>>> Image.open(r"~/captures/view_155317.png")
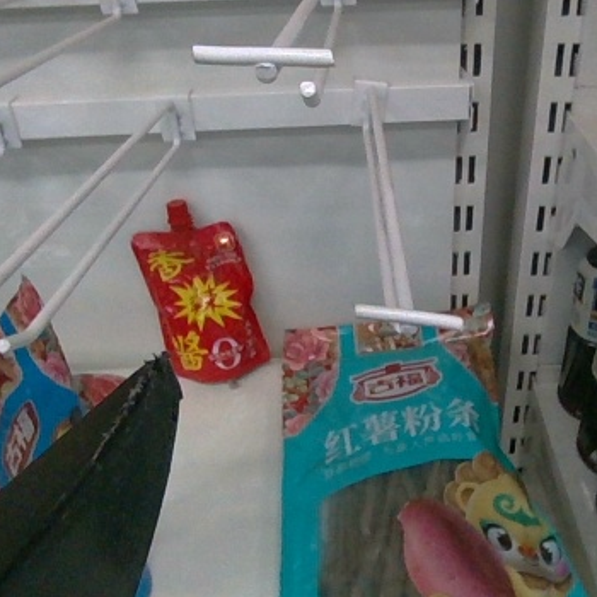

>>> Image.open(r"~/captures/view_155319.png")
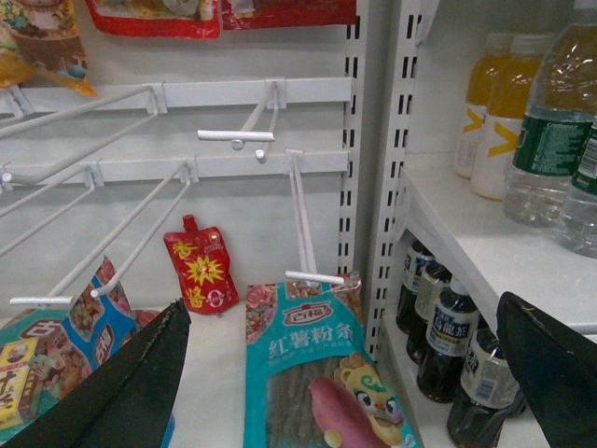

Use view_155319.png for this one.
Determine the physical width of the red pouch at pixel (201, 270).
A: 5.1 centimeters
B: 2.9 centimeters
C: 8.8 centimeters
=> C
